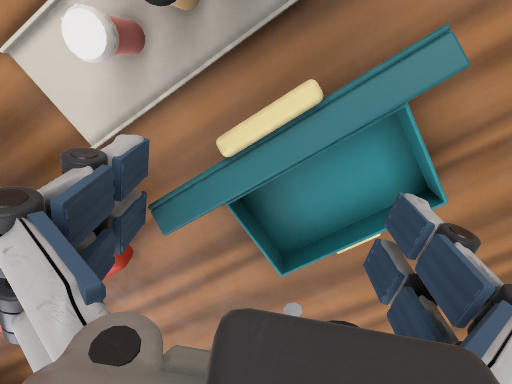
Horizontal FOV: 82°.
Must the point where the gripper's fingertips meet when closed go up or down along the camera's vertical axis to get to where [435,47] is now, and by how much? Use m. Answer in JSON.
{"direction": "up", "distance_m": 0.062}

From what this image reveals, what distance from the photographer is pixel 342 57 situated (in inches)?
8.26

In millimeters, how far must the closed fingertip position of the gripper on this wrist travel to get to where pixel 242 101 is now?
111

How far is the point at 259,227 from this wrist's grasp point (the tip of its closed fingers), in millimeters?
126

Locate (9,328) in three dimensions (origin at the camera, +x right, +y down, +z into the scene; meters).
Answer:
(-0.073, 0.040, 0.087)

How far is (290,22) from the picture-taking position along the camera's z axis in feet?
0.66

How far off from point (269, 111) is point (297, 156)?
0.074 ft

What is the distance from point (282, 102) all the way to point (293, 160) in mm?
25

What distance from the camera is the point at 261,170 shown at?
0.432 feet

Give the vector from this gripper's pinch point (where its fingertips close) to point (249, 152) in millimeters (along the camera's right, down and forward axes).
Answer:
(-8, -26, -17)

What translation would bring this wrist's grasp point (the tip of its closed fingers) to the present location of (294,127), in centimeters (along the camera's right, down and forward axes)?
(1.1, -3.6, -2.4)

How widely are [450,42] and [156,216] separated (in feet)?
0.47

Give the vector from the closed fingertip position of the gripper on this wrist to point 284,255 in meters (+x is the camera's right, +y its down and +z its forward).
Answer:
(0.022, 0.054, 0.137)

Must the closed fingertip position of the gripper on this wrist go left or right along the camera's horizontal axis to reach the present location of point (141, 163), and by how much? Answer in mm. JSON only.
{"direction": "left", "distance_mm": 56}

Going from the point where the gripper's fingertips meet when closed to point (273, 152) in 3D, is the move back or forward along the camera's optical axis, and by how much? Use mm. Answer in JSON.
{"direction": "back", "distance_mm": 20}

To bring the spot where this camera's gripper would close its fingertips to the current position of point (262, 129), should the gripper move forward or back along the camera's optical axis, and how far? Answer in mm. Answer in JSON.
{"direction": "back", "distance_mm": 26}

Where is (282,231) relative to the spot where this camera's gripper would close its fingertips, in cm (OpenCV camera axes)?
(1.9, 2.9, 12.6)

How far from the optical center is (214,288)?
31.6 centimetres

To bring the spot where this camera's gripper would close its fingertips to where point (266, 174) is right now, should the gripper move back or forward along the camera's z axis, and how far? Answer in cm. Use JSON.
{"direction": "back", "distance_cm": 1.8}

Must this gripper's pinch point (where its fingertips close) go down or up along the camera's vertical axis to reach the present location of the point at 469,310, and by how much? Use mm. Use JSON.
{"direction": "down", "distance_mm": 29}
